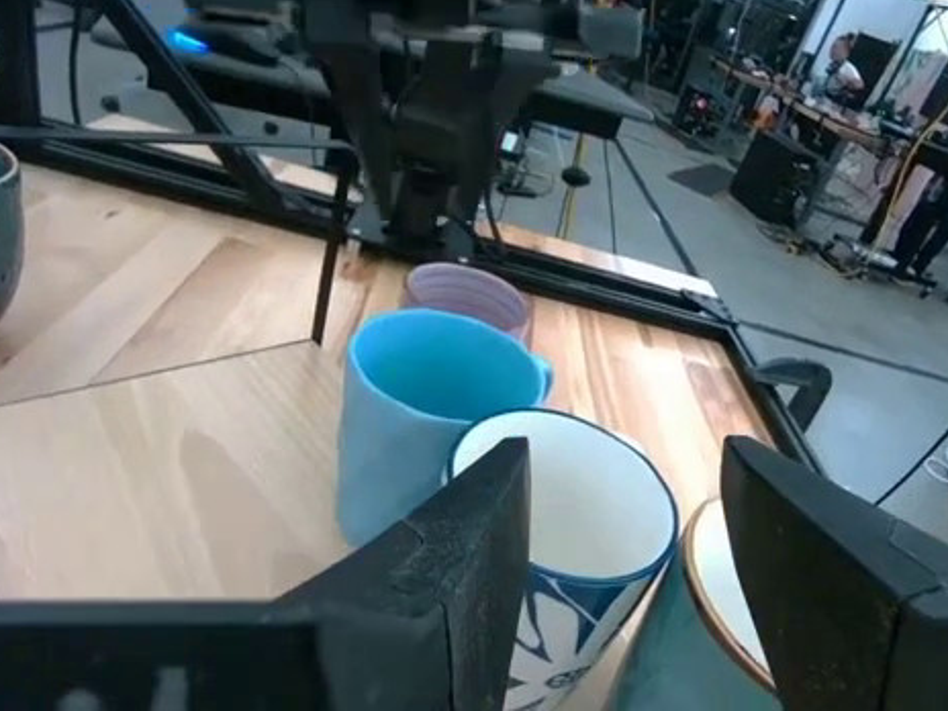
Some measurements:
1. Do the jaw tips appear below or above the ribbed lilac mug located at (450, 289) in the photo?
Below.
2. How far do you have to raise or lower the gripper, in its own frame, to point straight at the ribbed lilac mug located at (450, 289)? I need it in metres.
Down by 0.067 m.
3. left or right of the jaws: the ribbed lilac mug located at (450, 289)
Left.
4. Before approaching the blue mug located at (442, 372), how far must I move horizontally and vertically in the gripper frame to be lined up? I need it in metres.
Left by 0.077 m and down by 0.076 m.
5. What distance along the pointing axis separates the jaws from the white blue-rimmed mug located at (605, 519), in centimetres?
Approx. 10.7 cm.
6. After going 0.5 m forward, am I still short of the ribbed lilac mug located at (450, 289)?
No.
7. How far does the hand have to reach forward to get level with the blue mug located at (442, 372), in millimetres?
Approx. 218 mm.
